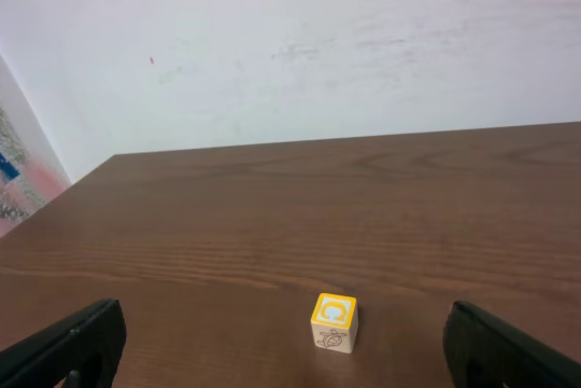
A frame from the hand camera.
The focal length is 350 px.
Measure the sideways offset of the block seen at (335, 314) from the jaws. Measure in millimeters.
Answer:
right: 41
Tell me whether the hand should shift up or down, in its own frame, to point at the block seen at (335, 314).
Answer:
down
